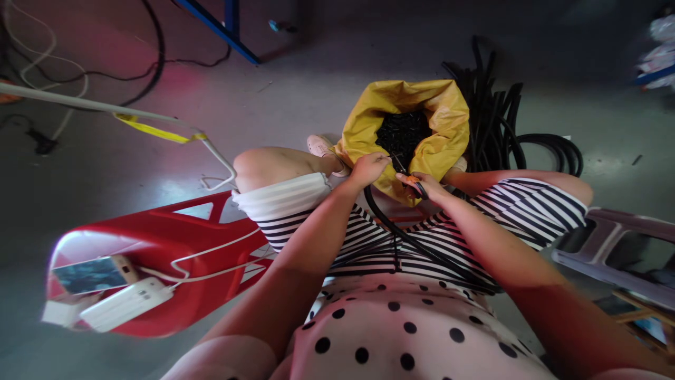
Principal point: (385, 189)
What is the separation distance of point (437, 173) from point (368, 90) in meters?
0.433

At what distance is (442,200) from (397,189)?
21.8cm

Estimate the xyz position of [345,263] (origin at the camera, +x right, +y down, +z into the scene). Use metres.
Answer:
(-0.076, 0.190, 0.321)

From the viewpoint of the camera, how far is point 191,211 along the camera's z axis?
0.816m

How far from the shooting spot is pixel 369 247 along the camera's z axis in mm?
354

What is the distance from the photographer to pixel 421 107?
2.140ft

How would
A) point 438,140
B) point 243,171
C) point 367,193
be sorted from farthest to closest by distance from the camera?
point 438,140 → point 367,193 → point 243,171

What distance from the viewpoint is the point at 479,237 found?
28.8cm

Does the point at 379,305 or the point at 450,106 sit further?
the point at 450,106

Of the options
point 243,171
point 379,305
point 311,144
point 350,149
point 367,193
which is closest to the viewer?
point 379,305

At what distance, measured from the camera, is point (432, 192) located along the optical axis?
346mm

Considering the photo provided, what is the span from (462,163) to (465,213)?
1.563ft

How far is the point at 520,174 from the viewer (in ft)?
1.254

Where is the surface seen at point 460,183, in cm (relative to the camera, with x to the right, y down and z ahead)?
(25.4, -2.2, 56.8)

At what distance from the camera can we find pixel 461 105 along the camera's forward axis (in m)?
0.512

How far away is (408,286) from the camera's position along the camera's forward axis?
0.799 feet

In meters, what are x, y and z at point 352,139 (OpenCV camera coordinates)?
(-0.107, -0.207, 0.540)

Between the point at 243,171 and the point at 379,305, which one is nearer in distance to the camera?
the point at 379,305

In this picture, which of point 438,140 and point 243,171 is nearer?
point 243,171

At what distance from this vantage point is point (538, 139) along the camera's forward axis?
774 mm

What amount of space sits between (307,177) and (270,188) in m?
0.064

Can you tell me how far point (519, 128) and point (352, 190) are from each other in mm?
848

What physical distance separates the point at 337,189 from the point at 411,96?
1.673ft
